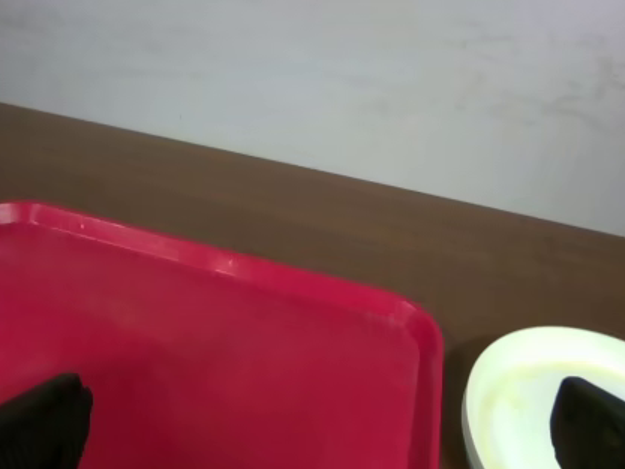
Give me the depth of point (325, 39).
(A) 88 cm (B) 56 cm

B

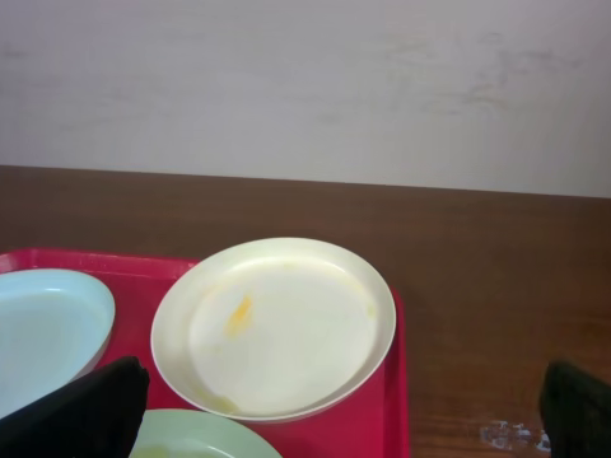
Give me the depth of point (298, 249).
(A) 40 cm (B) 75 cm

A

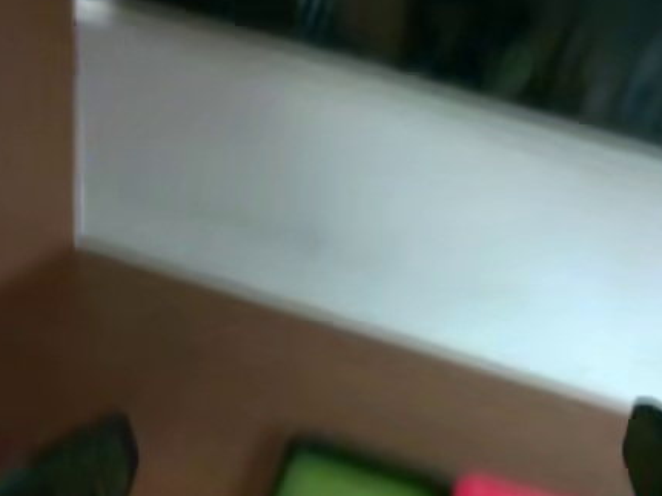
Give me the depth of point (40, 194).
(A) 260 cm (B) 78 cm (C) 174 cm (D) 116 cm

B

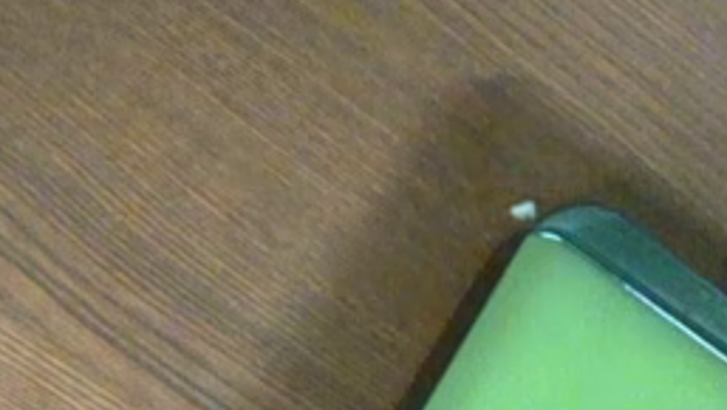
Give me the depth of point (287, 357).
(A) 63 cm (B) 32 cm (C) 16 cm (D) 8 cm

B

